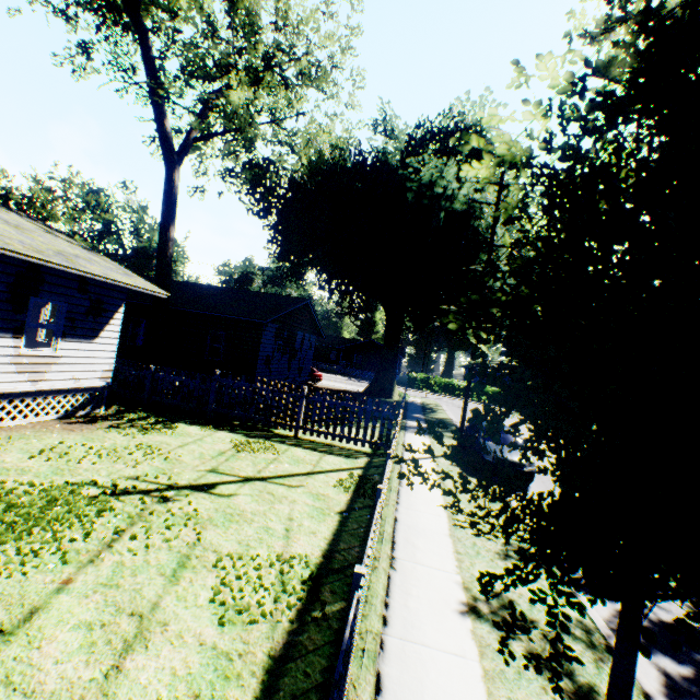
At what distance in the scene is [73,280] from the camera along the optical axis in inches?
416

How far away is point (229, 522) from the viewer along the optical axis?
21.5 feet

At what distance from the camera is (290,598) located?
15.9 ft

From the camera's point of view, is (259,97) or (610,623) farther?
(259,97)

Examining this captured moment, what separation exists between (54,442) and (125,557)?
19.1 ft

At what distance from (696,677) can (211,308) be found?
19320 mm

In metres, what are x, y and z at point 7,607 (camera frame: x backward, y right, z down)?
(-3.98, -3.90, 2.93)

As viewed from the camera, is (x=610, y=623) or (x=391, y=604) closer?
(x=391, y=604)

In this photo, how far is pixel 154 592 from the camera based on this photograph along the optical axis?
4.57 m

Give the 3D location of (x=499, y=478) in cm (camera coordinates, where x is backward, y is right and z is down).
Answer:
(-267, 114, 98)

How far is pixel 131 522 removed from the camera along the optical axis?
605 cm

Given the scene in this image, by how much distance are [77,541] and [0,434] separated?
19.8 feet

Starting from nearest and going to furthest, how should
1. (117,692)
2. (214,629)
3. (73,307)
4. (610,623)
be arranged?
(117,692)
(214,629)
(610,623)
(73,307)

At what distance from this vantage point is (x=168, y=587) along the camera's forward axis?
15.4 ft

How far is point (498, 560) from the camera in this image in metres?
6.59

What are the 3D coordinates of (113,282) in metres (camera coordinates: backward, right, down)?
(-10.51, -7.11, -2.02)

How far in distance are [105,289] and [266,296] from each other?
11.6 m

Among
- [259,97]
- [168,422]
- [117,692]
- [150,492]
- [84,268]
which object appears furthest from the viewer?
[259,97]

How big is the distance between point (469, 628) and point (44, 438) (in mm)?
10722

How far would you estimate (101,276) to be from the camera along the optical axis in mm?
9992

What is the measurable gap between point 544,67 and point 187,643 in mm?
7089

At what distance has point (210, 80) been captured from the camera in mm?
21422
